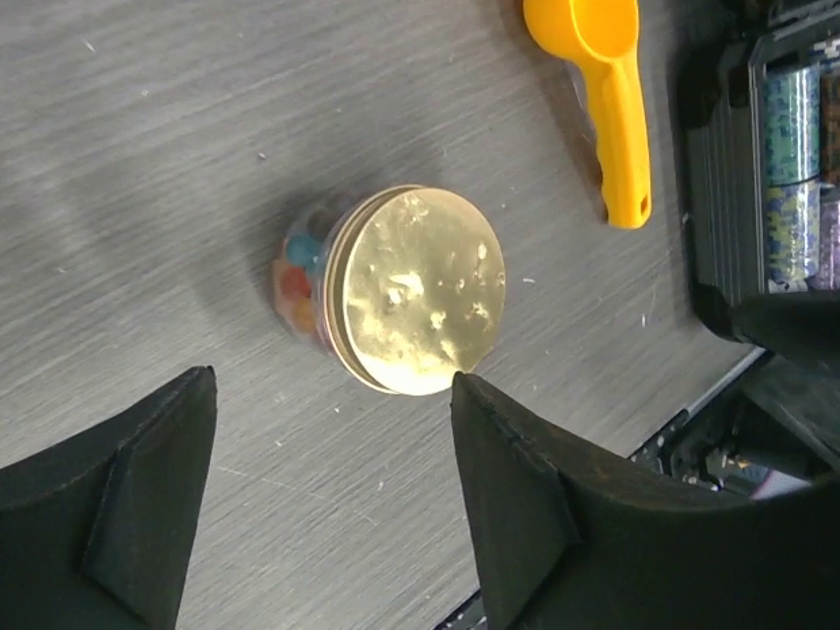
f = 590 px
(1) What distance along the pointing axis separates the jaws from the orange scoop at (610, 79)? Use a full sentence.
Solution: Ignoring sideways offset, the orange scoop at (610, 79) is ahead of the fingertips along the tool axis by 20.7 cm.
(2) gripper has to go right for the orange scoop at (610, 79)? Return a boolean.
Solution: true
